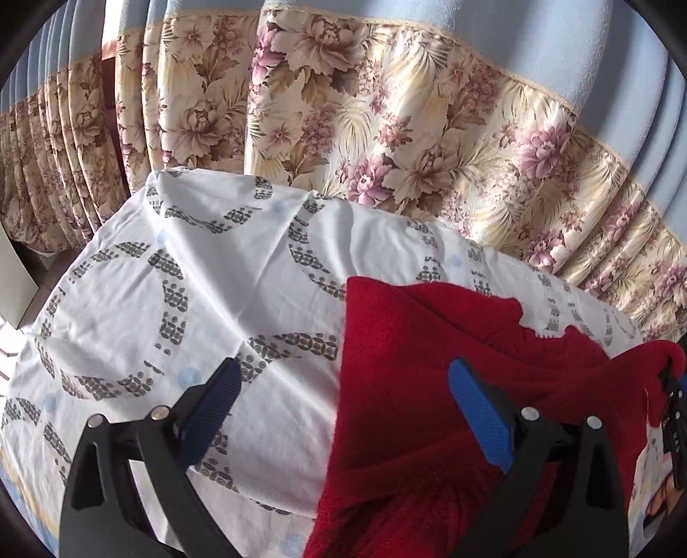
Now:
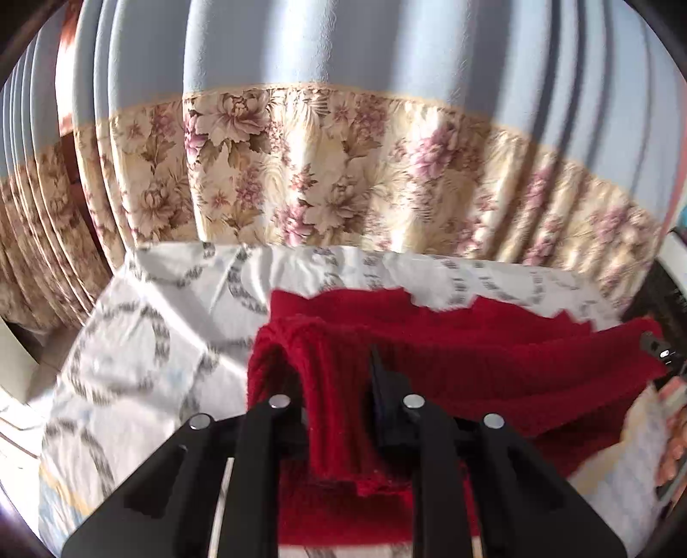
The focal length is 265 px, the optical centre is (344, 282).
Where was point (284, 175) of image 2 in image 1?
[370, 124]
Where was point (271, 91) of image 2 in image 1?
[373, 26]
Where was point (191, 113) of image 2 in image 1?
[270, 26]
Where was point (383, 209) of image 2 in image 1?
[469, 194]
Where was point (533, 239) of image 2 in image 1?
[599, 271]
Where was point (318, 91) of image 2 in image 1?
[440, 38]
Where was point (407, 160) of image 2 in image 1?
[514, 149]
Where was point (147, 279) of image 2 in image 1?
[168, 213]
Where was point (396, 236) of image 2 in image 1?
[478, 228]
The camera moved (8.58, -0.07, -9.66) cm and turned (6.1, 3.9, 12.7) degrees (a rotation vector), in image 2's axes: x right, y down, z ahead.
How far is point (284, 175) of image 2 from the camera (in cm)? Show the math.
Same point in image 1: (370, 124)
Lens distortion: too large to triangulate
Depth ~ 49.7 cm
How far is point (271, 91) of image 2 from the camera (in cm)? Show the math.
Same point in image 1: (373, 26)
Lens distortion: too large to triangulate
Depth ~ 41.8 cm
